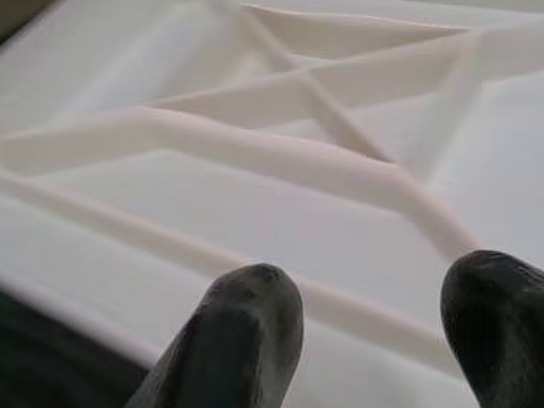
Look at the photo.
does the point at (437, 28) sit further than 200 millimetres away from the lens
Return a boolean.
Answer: True
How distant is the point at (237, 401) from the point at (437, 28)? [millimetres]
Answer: 209 millimetres.
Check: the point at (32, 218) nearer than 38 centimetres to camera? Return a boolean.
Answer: True
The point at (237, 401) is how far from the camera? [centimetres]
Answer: 6 centimetres.
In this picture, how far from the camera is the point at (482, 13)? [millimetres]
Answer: 249 millimetres.
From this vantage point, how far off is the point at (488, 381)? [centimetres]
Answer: 8 centimetres.
